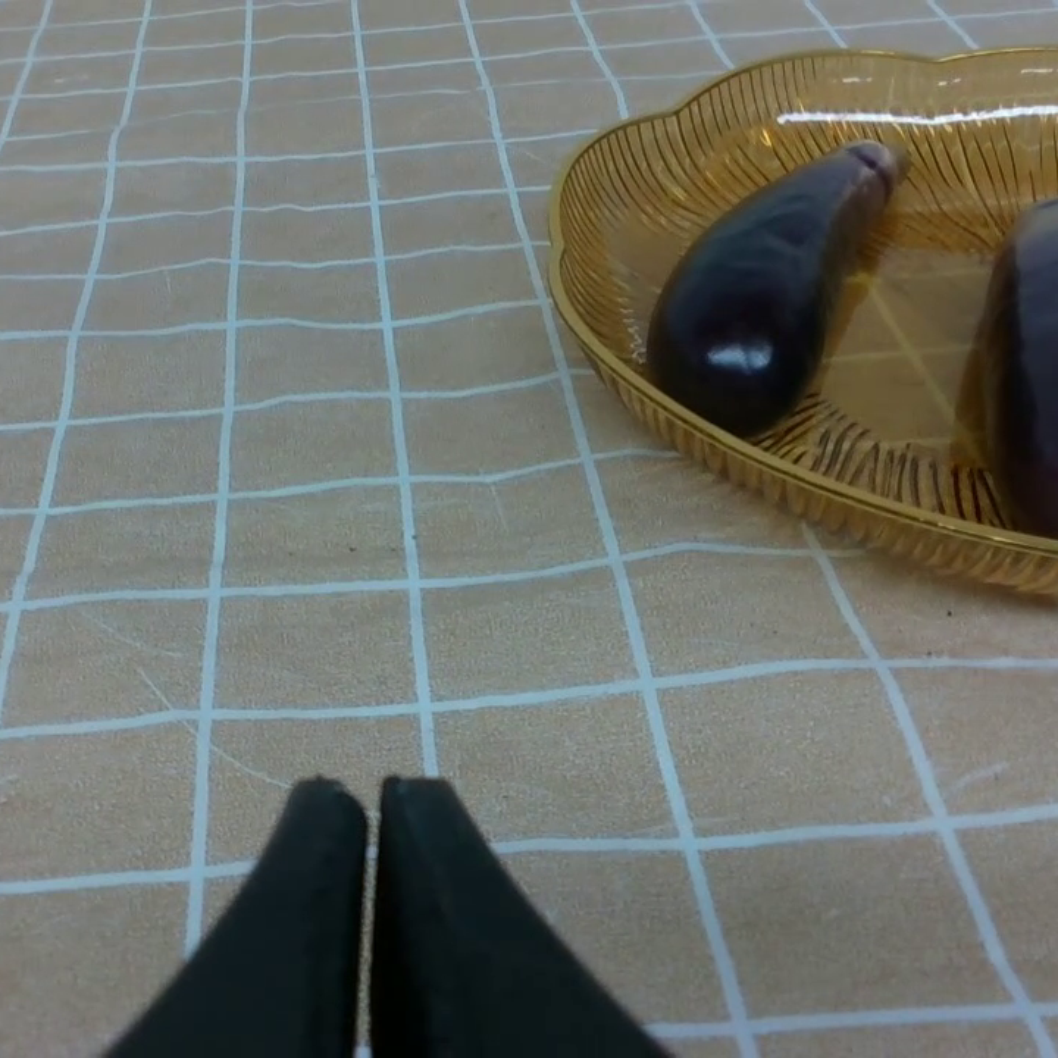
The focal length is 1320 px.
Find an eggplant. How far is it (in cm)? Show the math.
Position in the image: (756, 281)
Edges: (697, 239), (838, 302)
Size in pixels = sqrt((838 - 697)**2 + (302 - 239)**2) = 154 px
Actual size ~ 4.0 cm
Depth = focal length * actual size / size in pixels = 1320 * 4.0 / 154 = 34.3 cm
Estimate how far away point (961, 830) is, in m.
0.260
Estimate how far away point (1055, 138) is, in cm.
41.4
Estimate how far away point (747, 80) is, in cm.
42.5
